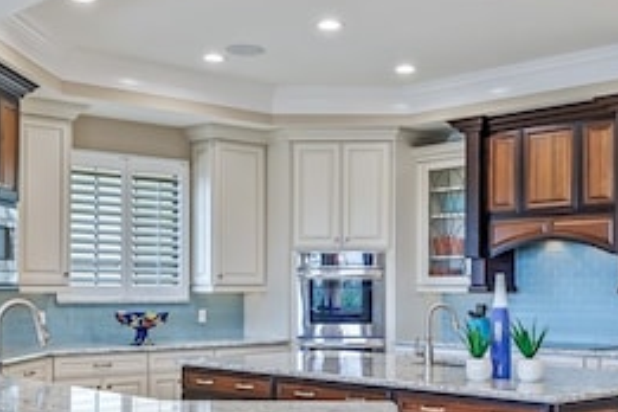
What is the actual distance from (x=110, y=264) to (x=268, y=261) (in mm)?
1273

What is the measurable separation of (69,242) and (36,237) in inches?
19.2

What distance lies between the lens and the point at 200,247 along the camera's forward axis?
7601 mm

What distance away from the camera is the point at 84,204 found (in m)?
7.18

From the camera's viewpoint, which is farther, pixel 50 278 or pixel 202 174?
pixel 202 174

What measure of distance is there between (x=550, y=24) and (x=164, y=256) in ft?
11.6

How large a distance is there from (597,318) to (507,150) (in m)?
1.41

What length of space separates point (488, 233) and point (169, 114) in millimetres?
2557

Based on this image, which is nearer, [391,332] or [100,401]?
[100,401]

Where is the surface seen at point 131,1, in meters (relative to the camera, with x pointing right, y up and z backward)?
(-0.96, 1.10, -5.28)

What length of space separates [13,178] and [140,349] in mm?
1618

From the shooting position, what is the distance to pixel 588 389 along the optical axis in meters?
3.97

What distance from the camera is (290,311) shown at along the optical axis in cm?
761

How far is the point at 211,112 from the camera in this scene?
7.29 meters

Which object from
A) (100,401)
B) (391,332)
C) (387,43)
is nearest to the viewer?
(100,401)

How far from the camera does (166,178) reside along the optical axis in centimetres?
769

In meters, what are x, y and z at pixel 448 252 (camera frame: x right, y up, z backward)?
(1.13, -0.38, -7.57)

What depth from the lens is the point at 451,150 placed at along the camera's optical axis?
7541 millimetres

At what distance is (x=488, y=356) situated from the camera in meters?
4.40

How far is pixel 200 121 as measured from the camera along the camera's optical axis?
740cm

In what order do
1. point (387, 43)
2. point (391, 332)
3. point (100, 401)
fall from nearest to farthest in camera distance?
point (100, 401)
point (387, 43)
point (391, 332)

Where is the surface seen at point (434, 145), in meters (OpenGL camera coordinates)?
(1.04, 0.49, -7.82)

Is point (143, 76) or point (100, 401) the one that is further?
point (143, 76)
